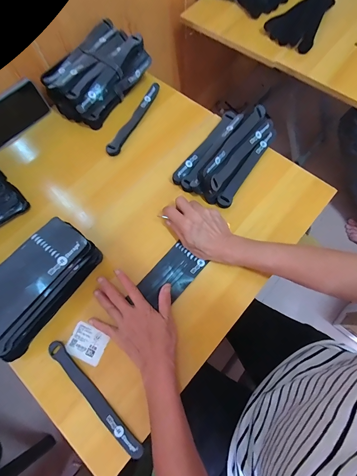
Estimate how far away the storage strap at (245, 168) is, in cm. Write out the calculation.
Edge pixels: (272, 128), (220, 207)
True size ~ 18.1 cm
Apparent size = sqrt((272 - 220)**2 + (207 - 128)**2) = 95 px
Focal length ~ 260 px
Distance from the camera = focal length * true size / apparent size = 260 * 18.1 / 95 = 49.5 cm
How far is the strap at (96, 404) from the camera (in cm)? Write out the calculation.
Edge pixels: (52, 343), (141, 457)
True size ~ 20.9 cm
Apparent size = sqrt((141 - 52)**2 + (457 - 343)**2) = 145 px
Distance from the camera = focal length * true size / apparent size = 260 * 20.9 / 145 = 37.5 cm
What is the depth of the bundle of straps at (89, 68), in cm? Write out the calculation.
Edge pixels: (60, 113), (140, 35)
True size ~ 23.9 cm
Apparent size = sqrt((140 - 60)**2 + (113 - 35)**2) = 112 px
Distance from the camera = focal length * true size / apparent size = 260 * 23.9 / 112 = 55.5 cm
